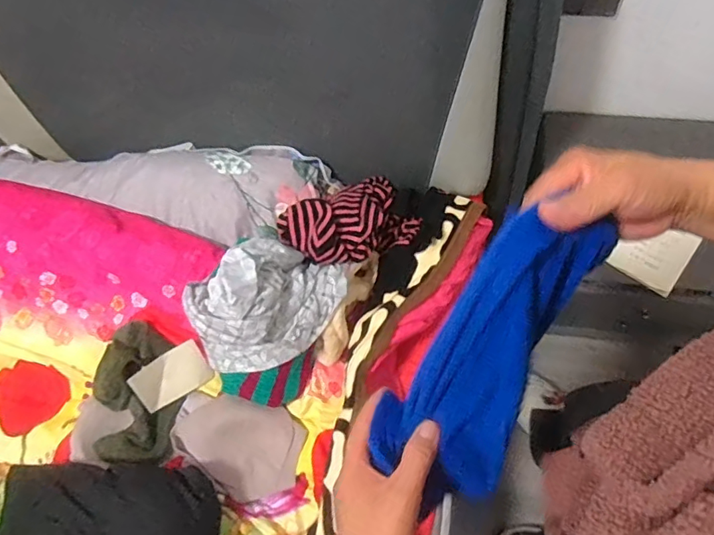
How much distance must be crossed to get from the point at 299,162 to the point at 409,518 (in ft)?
2.372

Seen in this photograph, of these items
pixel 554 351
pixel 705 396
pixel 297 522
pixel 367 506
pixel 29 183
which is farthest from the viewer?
pixel 554 351

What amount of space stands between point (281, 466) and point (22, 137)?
867mm

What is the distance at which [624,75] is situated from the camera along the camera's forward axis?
1.062 m

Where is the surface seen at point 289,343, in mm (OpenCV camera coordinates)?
(-101, 117, 810)

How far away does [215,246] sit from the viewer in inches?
35.63

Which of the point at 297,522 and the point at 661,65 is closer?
the point at 297,522

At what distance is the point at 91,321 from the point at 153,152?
339 millimetres

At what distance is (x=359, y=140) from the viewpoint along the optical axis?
2.991 feet

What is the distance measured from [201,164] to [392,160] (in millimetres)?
352

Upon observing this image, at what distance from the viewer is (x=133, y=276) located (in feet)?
2.908

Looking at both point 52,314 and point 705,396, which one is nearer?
point 705,396

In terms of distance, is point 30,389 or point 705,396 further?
point 30,389

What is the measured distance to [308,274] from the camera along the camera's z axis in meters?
0.836

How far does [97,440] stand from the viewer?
2.825 ft

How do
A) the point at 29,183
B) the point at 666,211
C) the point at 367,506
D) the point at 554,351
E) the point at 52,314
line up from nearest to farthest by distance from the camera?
the point at 666,211 → the point at 367,506 → the point at 52,314 → the point at 29,183 → the point at 554,351

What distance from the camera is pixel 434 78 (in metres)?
0.755

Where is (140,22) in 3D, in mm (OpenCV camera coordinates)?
(-330, -378, 823)

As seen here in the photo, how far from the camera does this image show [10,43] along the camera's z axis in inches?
35.03

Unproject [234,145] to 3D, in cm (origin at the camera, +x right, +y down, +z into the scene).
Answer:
(-22.4, -22.8, 98.0)

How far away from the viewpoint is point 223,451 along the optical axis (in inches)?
33.27

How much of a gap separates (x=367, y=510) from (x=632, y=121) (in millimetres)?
1089

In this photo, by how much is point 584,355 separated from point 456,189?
0.698m
